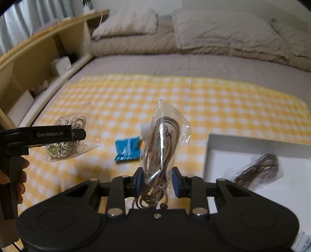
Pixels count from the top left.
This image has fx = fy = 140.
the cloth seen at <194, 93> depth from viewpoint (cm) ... 41.6
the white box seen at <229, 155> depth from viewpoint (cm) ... 26.9
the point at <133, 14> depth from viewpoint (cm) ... 60.8
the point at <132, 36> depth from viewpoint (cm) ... 65.9
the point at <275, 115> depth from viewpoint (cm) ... 31.9
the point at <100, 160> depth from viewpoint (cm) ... 30.2
